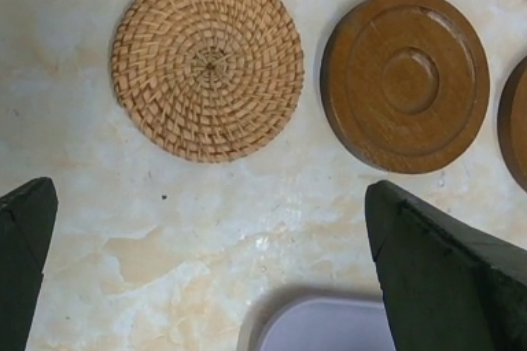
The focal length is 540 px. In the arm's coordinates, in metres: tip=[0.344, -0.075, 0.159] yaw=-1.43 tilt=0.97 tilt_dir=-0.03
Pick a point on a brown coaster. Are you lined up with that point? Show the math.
Brown coaster: at (207, 56)
Where the gripper would land if it went straight down: (151, 181)
Error right in the picture ≈ 0.030 m
Error up in the picture ≈ 0.067 m
Picture right, in the arm's axes = (cos(yaw), sin(yaw)) = (cos(-1.43), sin(-1.43)) = (0.140, -0.990)
Picture up, in the arm's axes = (-sin(yaw), cos(yaw)) = (0.990, 0.140)
Move = error right × picture right + error up × picture up = 0.030 × (0.140, -0.990) + 0.067 × (0.990, 0.140) = (0.071, -0.020) m
Target = tip + move = (0.344, -0.075) + (0.071, -0.020) = (0.415, -0.095) m
Length of the move = √(0.071² + (-0.020)²) = 0.074 m
Lined up (within 0.02 m)? 0.074 ≥ 0.02, so no
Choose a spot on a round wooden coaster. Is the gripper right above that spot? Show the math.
Round wooden coaster: at (406, 76)
Where the gripper would land if it went straight down: (151, 181)
Error right in the picture ≈ 0.151 m
Error up in the picture ≈ 0.061 m
Picture right, in the arm's axes = (cos(yaw), sin(yaw)) = (cos(-1.43), sin(-1.43)) = (0.140, -0.990)
Picture up, in the arm's axes = (-sin(yaw), cos(yaw)) = (0.990, 0.140)
Move = error right × picture right + error up × picture up = 0.151 × (0.140, -0.990) + 0.061 × (0.990, 0.140) = (0.082, -0.141) m
Target = tip + move = (0.344, -0.075) + (0.082, -0.141) = (0.426, -0.216) m
Length of the move = √(0.082² + (-0.141)²) = 0.163 m
Lined up (within 0.02 m)? 0.163 ≥ 0.02, so no
